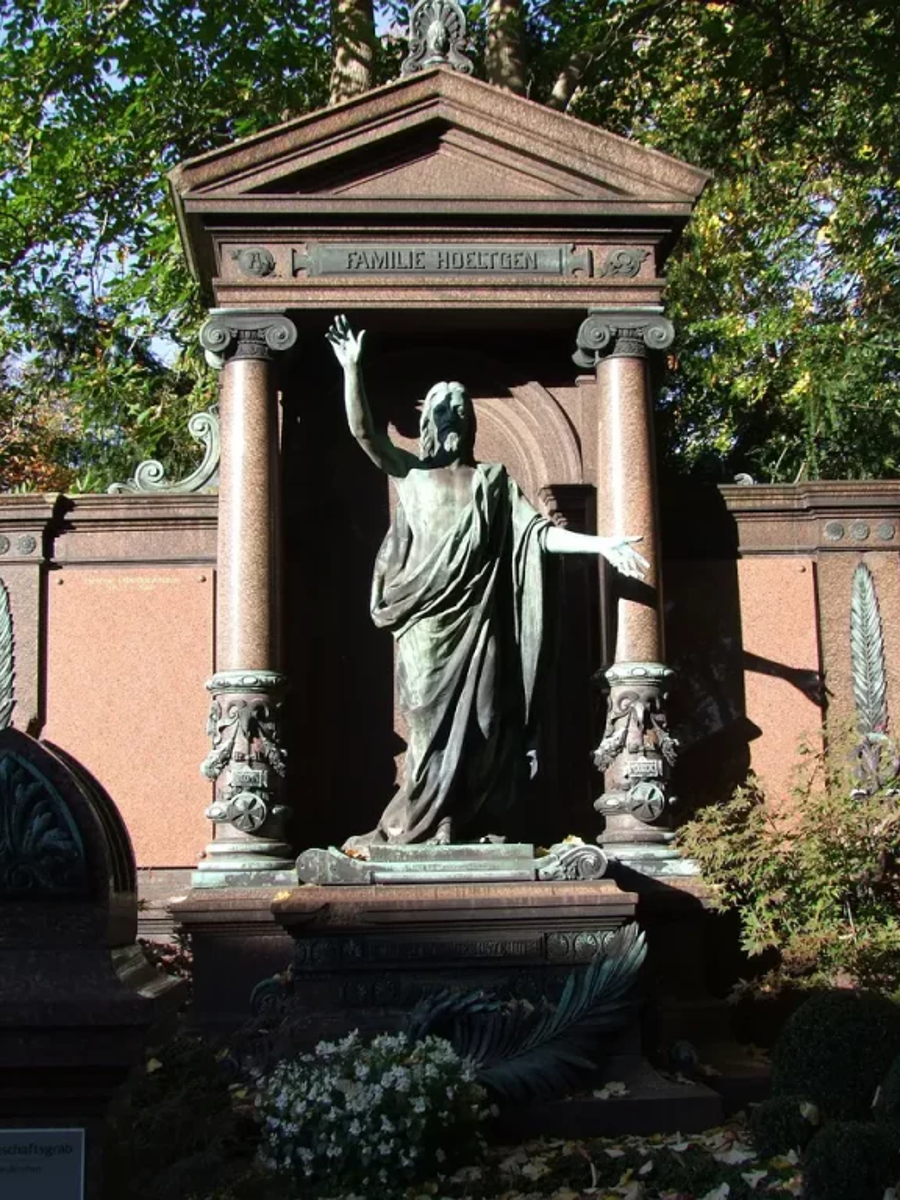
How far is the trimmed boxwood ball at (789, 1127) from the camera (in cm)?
696.1
